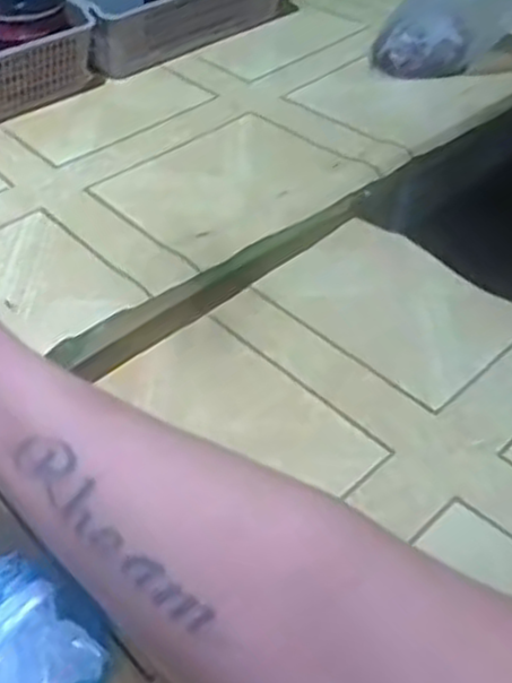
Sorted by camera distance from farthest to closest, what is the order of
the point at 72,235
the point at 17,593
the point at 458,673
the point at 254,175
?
the point at 254,175 > the point at 72,235 > the point at 17,593 > the point at 458,673

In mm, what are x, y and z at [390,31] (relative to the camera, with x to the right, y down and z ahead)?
(149, -341, 890)

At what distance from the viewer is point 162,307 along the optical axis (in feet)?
2.019

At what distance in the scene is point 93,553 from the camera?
15.38 inches

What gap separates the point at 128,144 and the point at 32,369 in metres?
0.390

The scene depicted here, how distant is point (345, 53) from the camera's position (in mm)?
893

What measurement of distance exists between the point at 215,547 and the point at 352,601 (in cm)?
5.9

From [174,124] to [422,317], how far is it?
32.7 cm

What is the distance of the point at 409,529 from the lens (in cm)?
55.1

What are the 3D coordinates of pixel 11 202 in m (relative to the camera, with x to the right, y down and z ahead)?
(-0.214, -0.120, 0.697)

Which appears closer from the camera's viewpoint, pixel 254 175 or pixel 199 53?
pixel 254 175

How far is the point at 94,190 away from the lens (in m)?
0.717

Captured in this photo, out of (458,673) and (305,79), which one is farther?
(305,79)

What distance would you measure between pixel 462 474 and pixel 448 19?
0.519 m

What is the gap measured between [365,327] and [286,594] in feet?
1.077

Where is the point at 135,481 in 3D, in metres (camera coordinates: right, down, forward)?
(-0.057, 0.062, 0.393)

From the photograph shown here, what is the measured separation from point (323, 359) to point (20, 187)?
1.011ft

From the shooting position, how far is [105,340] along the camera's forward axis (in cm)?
59.9

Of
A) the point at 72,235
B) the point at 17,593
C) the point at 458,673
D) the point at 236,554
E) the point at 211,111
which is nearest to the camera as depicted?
the point at 458,673

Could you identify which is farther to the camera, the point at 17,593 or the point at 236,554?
the point at 17,593

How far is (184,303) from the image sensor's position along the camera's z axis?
24.72 inches

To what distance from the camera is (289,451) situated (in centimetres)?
58.8

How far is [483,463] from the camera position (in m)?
0.572
